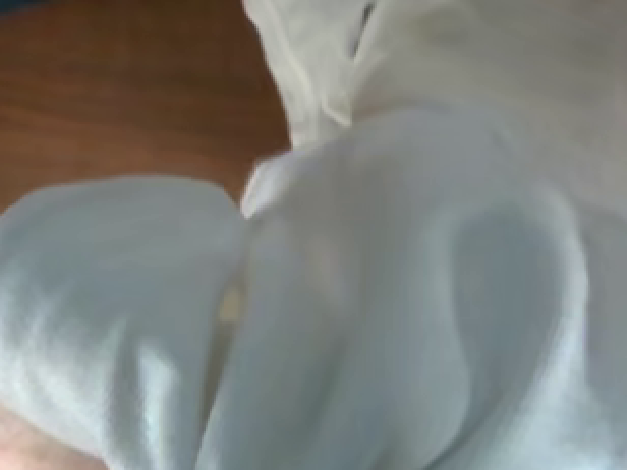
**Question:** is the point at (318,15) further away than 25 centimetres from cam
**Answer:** Yes

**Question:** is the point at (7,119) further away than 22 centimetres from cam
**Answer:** Yes

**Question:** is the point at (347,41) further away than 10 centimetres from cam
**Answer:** Yes

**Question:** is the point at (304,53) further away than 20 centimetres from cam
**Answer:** Yes

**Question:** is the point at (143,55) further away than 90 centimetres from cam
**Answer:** No

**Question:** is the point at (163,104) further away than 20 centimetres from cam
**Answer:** Yes

